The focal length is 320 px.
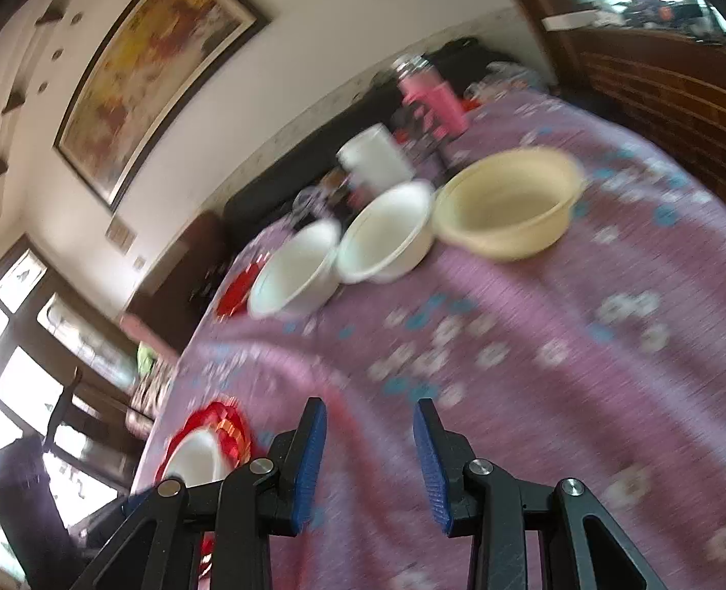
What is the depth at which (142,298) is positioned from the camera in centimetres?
129.6

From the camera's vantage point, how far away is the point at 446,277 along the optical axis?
0.286 m

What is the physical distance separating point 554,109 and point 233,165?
1.880m

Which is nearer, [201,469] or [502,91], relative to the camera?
[201,469]

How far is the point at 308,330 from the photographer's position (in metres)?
0.371

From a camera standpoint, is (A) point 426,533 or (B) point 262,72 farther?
(B) point 262,72

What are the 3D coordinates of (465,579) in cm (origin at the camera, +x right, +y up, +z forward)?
(5.5, -14.8, 10.7)

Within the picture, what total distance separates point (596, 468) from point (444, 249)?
23.7 cm

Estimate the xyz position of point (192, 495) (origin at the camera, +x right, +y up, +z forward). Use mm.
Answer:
(-46, -52, 61)

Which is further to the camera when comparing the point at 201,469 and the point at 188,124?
the point at 188,124

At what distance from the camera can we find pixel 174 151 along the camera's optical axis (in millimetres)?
1674

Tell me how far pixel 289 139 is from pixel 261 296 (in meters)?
1.586

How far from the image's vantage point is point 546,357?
175 millimetres

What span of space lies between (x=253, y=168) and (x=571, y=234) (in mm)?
1936

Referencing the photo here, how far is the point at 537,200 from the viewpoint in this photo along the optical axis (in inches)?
10.71

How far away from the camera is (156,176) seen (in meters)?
1.779

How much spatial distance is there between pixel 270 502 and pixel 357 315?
0.902ft

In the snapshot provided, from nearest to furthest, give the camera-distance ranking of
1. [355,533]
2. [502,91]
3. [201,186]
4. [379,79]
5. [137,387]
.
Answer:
[355,533]
[502,91]
[379,79]
[201,186]
[137,387]

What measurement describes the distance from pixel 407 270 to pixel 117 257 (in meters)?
3.034

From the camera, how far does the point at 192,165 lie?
1.752m

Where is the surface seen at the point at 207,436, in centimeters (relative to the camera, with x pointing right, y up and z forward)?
(-15.3, -13.4, 25.6)

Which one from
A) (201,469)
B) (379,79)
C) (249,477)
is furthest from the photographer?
(379,79)

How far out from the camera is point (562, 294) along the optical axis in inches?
7.77
